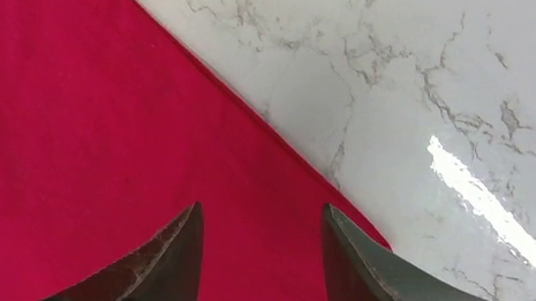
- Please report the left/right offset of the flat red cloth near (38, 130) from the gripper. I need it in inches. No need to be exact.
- 4 inches to the left or so.
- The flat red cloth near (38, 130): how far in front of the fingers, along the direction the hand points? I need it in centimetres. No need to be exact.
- Something like 7 centimetres.
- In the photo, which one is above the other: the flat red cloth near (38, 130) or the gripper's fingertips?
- The flat red cloth near (38, 130) appears above the gripper's fingertips in the photo.
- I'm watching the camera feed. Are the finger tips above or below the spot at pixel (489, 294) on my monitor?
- The finger tips appear above the spot at pixel (489, 294) in the picture.
